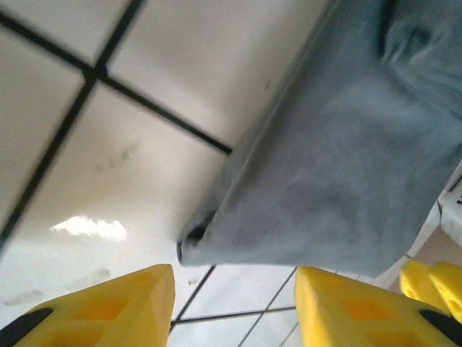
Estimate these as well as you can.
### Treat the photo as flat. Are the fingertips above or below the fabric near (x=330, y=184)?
below

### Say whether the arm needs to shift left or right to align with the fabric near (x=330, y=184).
right

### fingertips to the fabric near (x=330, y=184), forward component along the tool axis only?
7.4 cm

